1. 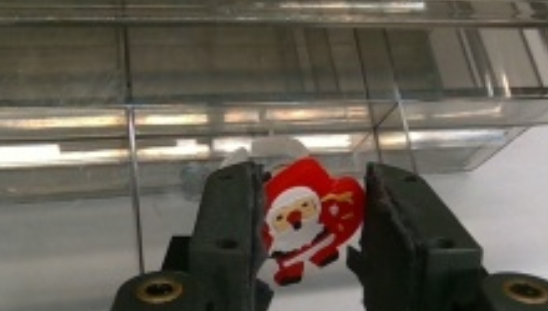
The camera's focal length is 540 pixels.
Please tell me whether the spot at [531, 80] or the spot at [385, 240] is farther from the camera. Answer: spot at [531, 80]
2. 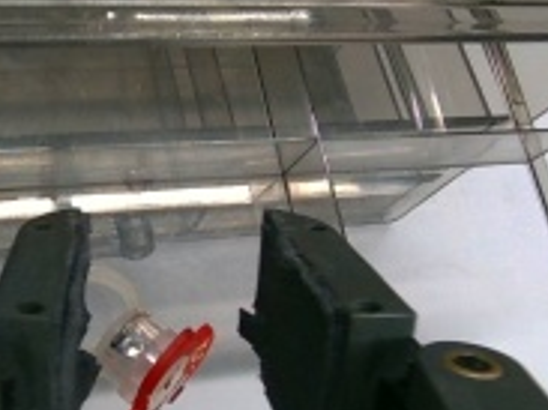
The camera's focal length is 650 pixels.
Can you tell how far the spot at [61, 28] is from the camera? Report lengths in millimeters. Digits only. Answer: 111
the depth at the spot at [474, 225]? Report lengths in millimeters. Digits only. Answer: 271
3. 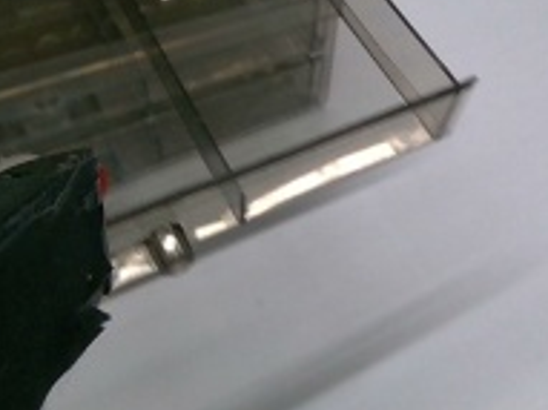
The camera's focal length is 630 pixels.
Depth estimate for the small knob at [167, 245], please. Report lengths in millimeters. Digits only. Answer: 162
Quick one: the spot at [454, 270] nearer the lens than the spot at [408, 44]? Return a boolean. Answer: False
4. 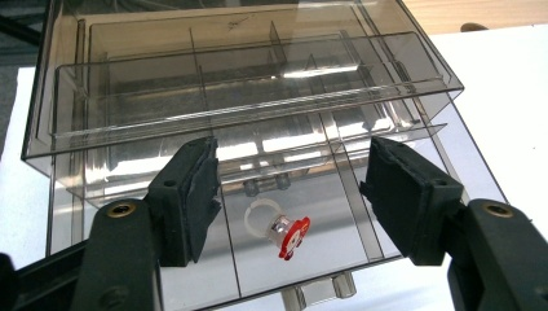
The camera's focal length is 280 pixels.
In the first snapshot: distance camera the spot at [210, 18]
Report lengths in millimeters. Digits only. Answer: 127
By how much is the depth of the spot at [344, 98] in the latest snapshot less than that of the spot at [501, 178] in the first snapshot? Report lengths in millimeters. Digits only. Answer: 101
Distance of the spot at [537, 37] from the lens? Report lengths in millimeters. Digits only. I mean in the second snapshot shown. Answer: 159
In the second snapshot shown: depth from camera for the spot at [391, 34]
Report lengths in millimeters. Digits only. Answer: 142
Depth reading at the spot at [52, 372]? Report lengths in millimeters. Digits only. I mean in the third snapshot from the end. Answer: 72
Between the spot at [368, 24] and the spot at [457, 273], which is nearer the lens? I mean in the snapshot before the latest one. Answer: spot at [368, 24]
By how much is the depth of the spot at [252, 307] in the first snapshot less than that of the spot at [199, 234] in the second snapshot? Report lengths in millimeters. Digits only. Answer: 135
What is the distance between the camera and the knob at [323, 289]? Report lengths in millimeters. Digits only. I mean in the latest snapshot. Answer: 129
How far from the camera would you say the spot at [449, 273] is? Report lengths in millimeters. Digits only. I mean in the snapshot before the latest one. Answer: 253
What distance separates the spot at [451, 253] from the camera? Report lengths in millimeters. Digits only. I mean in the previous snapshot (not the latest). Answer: 258
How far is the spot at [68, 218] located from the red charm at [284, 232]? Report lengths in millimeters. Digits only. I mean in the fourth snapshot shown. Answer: 103
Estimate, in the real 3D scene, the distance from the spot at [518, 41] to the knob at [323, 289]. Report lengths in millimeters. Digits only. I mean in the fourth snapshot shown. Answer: 420
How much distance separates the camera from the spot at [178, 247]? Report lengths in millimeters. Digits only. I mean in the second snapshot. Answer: 216
